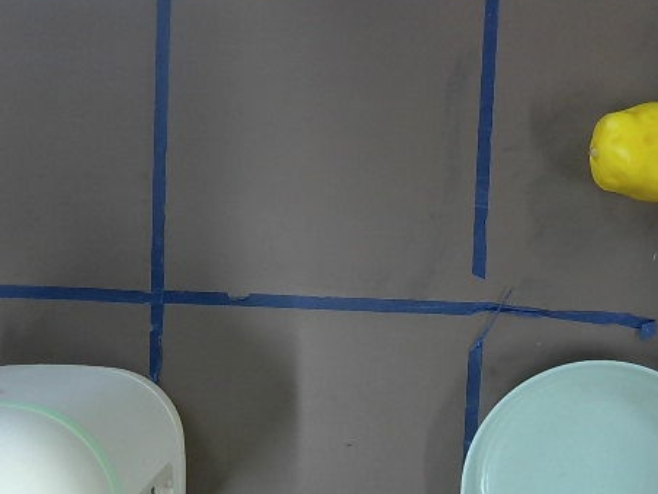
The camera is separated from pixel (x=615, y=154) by 436 mm.
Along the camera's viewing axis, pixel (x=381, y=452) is 508 mm out.
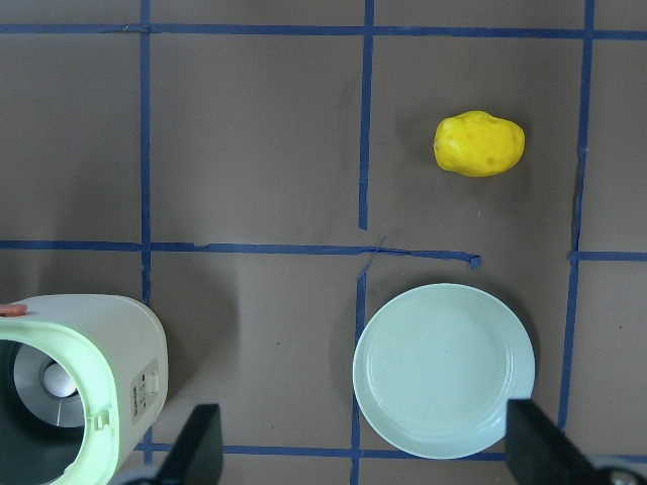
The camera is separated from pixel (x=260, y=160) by 518 mm.
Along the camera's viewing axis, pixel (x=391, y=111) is 510 mm out.
